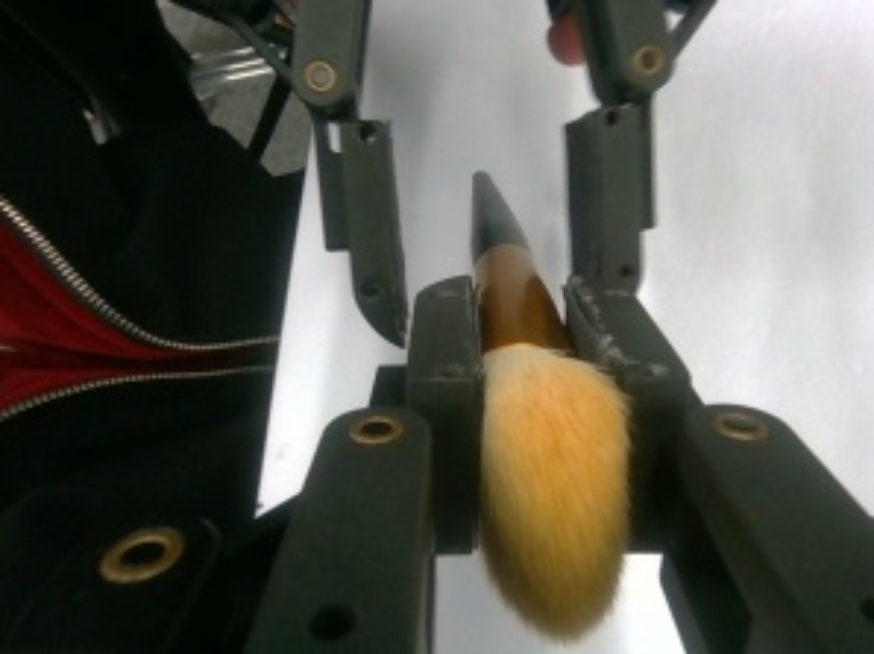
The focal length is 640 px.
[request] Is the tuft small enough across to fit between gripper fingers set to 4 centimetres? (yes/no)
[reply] yes
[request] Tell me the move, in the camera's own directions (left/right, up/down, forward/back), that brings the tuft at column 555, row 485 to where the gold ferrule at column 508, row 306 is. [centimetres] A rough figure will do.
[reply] left 0 centimetres, up 2 centimetres and forward 3 centimetres
